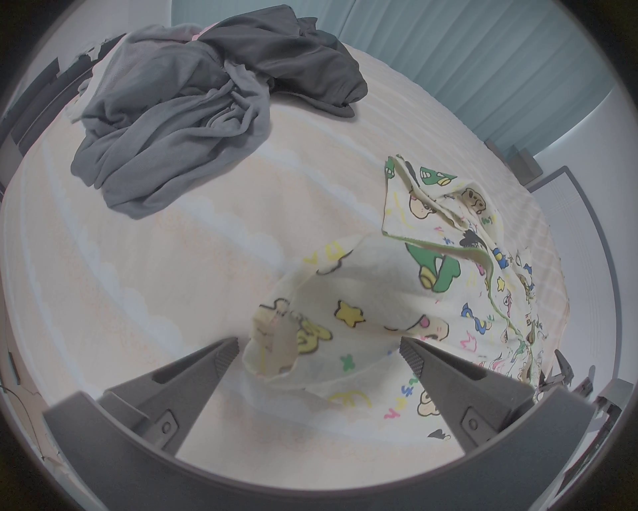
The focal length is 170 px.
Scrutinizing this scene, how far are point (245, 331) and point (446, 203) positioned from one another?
21.9 centimetres

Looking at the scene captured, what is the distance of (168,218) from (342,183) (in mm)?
140

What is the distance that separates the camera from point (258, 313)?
0.094m

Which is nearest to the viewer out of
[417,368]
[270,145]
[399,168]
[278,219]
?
[417,368]

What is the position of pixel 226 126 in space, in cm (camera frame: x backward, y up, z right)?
(-10.6, 10.2, -7.2)

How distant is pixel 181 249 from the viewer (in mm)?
91

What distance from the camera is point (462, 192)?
17.9 cm

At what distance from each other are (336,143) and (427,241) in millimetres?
134

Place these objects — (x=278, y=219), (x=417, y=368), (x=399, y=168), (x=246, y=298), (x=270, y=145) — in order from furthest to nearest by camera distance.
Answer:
(x=399, y=168) > (x=270, y=145) > (x=278, y=219) > (x=246, y=298) > (x=417, y=368)

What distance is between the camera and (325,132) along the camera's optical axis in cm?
16.5

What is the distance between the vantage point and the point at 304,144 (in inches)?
5.84

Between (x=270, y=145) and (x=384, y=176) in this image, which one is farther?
(x=384, y=176)

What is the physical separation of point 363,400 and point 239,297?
10.5 centimetres

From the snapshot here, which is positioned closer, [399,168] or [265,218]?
[265,218]

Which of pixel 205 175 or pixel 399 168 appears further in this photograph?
pixel 399 168

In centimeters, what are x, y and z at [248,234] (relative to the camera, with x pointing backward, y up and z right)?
(-10.7, 1.4, -4.5)

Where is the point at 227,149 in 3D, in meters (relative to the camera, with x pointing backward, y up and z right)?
(-0.112, 0.083, -0.071)

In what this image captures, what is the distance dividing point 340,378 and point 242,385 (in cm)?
5.6

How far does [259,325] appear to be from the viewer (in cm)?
9.0

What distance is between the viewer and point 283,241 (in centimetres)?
11.3

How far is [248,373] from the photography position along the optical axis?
0.081 meters

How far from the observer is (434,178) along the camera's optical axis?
0.558 ft

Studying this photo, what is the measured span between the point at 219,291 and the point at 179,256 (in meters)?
0.035
